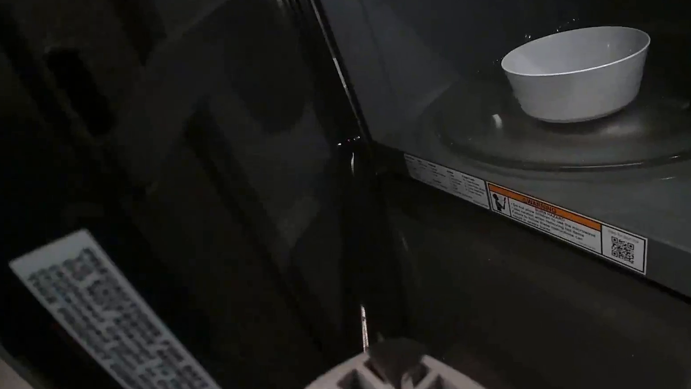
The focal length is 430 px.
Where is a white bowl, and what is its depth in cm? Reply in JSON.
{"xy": [578, 75], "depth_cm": 29.6}
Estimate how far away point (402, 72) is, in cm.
46.5
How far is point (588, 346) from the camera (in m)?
0.244
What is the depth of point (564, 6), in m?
0.546
